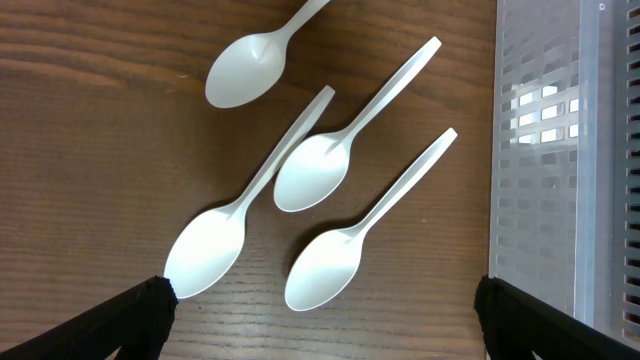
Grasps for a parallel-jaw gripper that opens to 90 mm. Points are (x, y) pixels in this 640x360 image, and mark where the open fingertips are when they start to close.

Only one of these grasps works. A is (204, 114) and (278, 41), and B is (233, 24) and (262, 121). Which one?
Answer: B

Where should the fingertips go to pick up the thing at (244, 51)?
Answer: [[223, 33], [288, 95]]

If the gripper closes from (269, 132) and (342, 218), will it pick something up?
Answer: Yes

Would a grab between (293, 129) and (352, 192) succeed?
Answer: Yes

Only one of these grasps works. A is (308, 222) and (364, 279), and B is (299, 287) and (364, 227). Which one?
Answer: A

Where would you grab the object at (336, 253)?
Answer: [[303, 224], [360, 289]]

